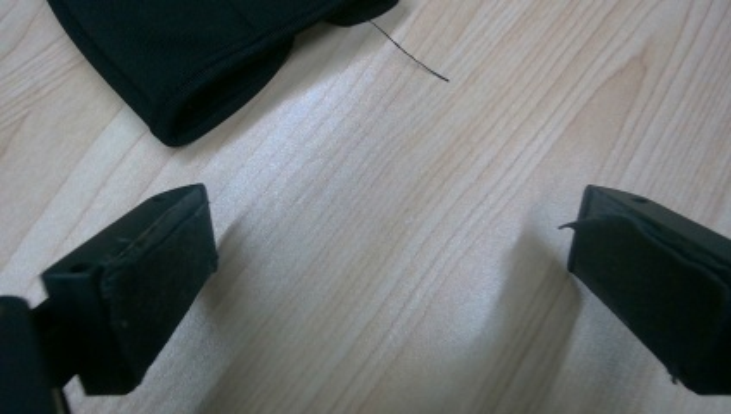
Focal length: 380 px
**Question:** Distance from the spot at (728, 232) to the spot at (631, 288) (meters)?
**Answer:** 0.060

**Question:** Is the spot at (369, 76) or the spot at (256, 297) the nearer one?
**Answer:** spot at (256, 297)

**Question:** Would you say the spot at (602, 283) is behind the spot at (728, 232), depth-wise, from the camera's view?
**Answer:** No

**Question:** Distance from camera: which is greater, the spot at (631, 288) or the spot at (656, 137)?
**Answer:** spot at (656, 137)

